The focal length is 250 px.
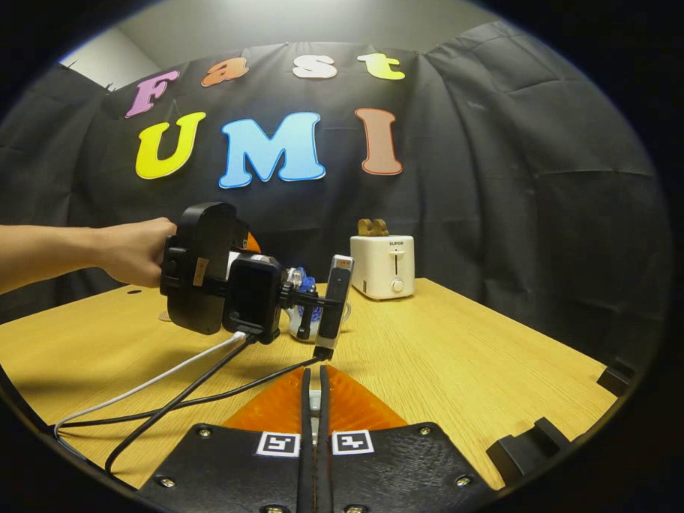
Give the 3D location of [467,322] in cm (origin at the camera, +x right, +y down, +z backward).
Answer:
(23.3, 13.3, -38.1)

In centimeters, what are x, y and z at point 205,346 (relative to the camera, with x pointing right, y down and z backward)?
(-20.7, 16.0, -30.4)

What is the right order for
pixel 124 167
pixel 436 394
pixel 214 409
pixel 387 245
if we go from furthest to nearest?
pixel 124 167, pixel 387 245, pixel 436 394, pixel 214 409

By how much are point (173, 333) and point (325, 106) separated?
887 mm

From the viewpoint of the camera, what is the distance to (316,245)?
0.747 metres

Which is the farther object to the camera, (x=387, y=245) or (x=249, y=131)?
(x=249, y=131)

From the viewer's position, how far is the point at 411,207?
78.3 cm

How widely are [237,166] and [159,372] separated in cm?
70.0

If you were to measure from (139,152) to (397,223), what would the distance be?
3.353 ft

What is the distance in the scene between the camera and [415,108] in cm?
75.2

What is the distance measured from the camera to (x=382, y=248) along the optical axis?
533mm

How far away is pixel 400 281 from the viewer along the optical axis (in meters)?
0.538

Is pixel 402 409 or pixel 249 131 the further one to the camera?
pixel 249 131

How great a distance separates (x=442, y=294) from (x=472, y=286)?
19.9cm

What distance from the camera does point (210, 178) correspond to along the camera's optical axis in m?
0.669

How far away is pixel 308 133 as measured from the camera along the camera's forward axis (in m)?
0.702

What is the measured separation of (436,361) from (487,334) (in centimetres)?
13.2

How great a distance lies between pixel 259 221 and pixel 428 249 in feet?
1.872

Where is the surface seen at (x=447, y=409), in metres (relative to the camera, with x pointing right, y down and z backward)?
(0.107, 0.161, -0.168)

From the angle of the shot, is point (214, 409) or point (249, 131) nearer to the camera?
point (214, 409)

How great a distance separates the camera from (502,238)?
0.622 meters

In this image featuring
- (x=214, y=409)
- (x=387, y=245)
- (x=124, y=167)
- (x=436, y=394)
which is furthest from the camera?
(x=124, y=167)

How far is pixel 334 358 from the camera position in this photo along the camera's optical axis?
295 millimetres
